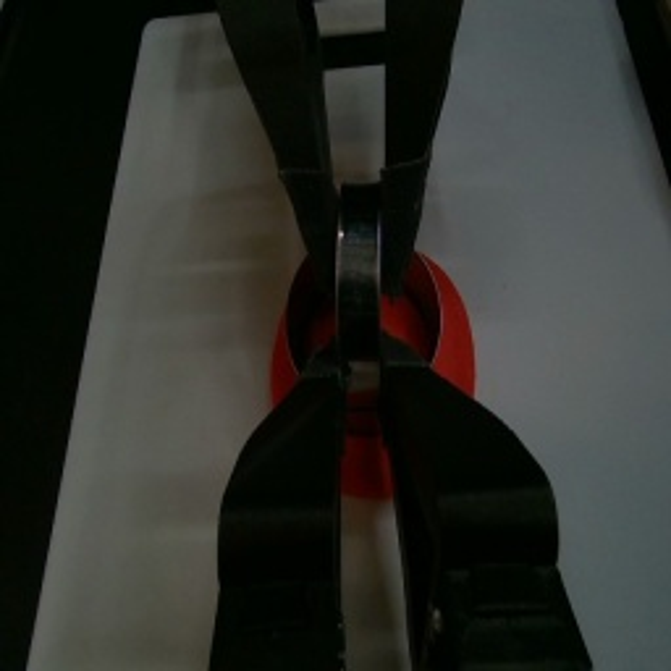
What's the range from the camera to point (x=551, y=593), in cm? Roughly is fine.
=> Approximately 7 cm.
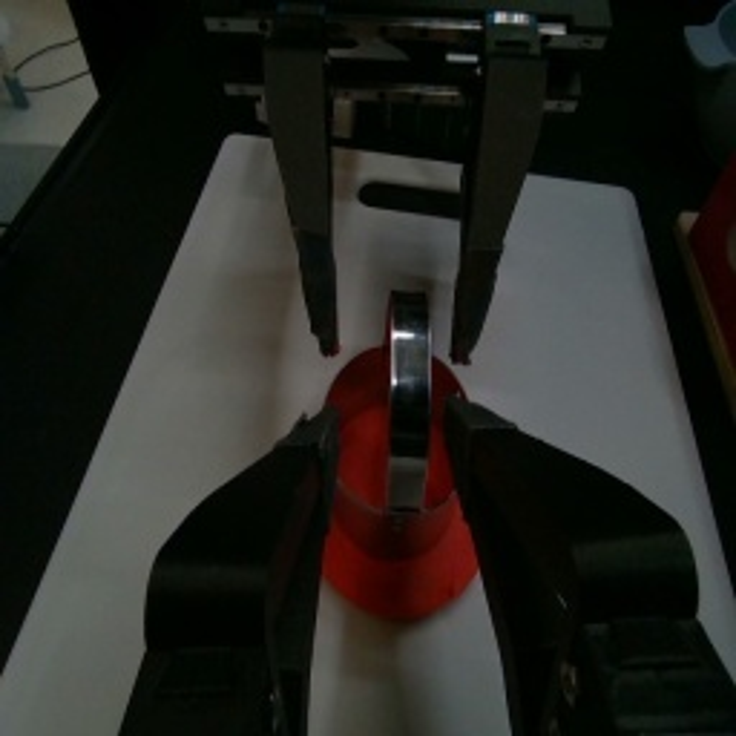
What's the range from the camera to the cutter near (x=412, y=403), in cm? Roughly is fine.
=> Approximately 14 cm.
